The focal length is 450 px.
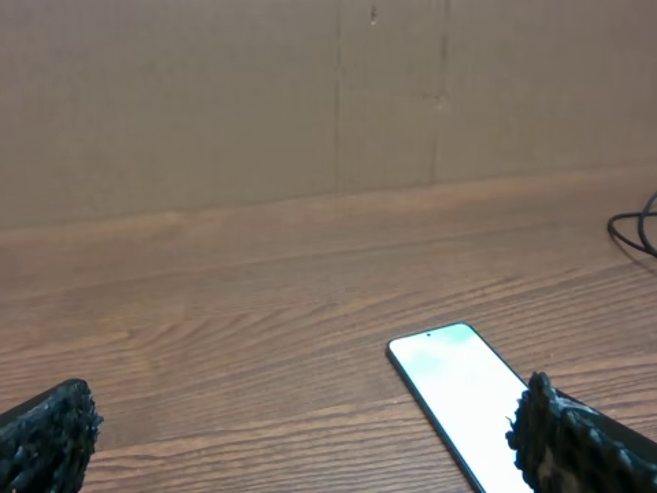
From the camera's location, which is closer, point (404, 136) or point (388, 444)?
point (388, 444)

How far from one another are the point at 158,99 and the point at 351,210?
282 mm

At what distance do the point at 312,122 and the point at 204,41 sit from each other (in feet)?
0.545

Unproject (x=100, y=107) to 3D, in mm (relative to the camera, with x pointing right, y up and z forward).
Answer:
(-279, 170, 532)

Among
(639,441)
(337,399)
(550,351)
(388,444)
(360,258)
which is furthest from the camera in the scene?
(360,258)

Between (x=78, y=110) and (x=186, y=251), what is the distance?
0.222 metres

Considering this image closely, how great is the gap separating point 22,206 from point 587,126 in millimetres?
819

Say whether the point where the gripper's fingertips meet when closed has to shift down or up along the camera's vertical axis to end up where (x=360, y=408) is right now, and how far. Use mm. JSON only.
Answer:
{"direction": "down", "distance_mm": 79}

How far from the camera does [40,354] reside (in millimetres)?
362

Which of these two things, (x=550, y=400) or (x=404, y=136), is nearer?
(x=550, y=400)

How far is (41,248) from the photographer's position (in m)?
0.524

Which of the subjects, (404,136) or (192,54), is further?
(404,136)

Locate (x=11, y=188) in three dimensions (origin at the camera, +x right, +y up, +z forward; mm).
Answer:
(-404, 74, 548)

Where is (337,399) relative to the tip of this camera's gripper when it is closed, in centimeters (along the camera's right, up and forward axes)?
(1.1, -7.5, 22.3)

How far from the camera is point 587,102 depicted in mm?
676

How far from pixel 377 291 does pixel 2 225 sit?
1.633 ft

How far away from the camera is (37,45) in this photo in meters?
0.489

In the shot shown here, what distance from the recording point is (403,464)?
273 millimetres

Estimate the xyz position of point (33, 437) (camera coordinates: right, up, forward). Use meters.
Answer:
(-0.050, -0.033, 0.073)

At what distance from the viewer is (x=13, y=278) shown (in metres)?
0.466

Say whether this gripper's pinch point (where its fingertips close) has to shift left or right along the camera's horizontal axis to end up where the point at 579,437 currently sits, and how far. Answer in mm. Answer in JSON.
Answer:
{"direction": "right", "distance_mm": 49}

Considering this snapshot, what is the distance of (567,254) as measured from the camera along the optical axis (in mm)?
488

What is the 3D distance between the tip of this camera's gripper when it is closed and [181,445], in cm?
23.2

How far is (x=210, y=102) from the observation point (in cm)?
55.8

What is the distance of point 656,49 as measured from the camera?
26.13 inches

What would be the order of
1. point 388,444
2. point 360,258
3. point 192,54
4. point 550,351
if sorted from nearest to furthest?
point 388,444 < point 550,351 < point 360,258 < point 192,54

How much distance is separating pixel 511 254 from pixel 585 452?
1.447 feet
